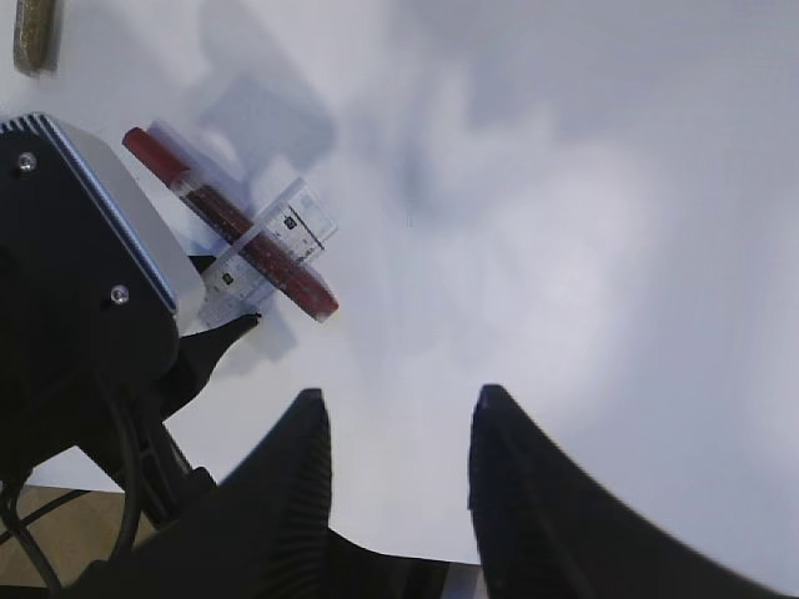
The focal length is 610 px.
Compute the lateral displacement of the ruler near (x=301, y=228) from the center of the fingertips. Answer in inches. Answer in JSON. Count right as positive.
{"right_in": -1.6}
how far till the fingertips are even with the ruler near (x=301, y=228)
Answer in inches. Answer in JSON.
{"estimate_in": 6.5}
